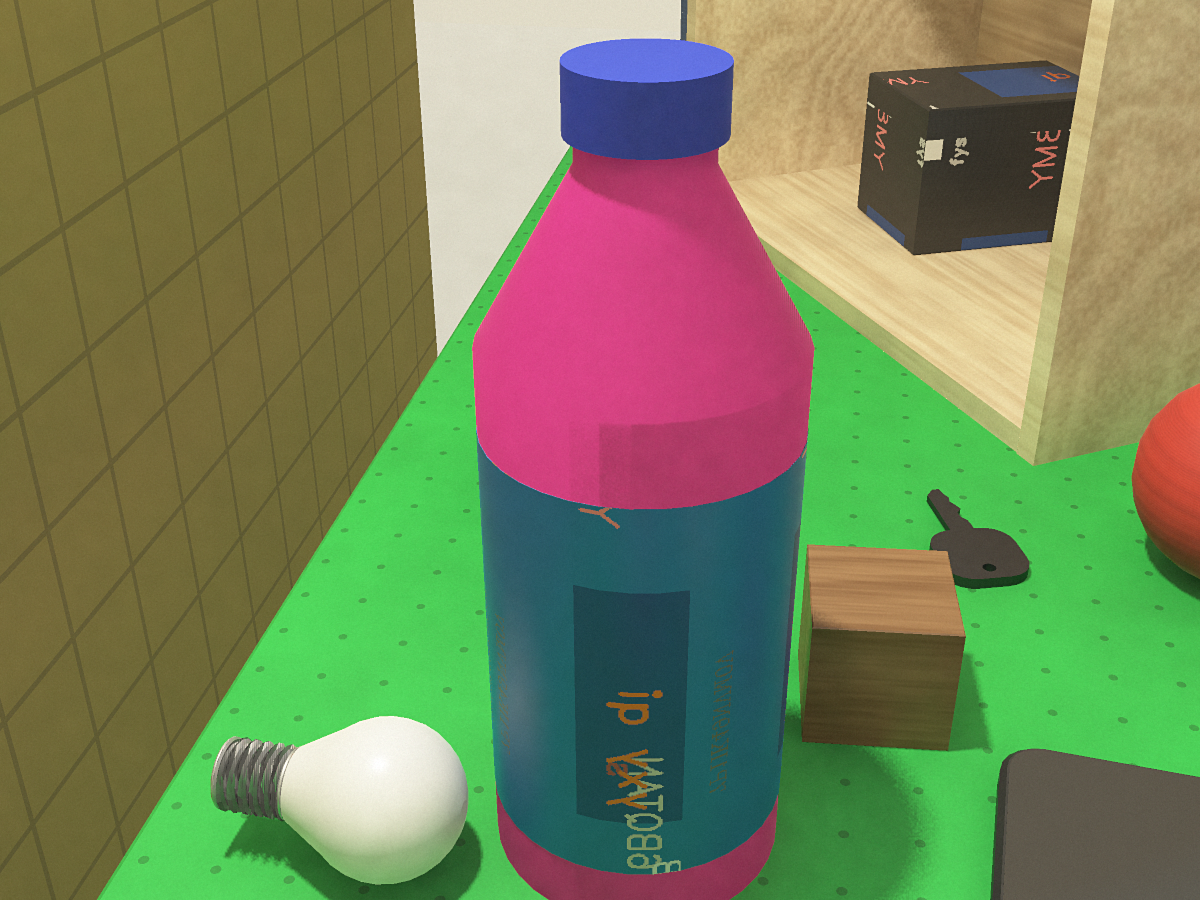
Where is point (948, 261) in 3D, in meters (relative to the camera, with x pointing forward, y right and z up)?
(0.600, 0.150, 0.081)

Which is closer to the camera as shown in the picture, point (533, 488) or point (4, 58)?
point (533, 488)

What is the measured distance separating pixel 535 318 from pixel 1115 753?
197 millimetres

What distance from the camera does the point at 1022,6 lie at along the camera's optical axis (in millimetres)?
670

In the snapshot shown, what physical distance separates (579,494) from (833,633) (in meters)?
0.108

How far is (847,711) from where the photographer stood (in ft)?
1.123

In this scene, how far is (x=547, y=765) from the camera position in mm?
285

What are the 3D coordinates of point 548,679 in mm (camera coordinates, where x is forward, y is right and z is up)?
(273, -10, -45)

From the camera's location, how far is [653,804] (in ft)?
0.924

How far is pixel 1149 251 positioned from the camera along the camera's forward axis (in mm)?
441

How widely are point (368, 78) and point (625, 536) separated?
0.538 meters

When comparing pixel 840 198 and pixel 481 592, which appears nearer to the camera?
pixel 481 592

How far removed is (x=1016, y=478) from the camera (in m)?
0.460

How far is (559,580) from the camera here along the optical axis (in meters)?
0.259

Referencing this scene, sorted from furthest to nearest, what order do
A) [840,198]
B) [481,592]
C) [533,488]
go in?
1. [840,198]
2. [481,592]
3. [533,488]

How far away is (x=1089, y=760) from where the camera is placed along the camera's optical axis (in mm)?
331

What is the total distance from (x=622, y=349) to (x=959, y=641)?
0.448ft
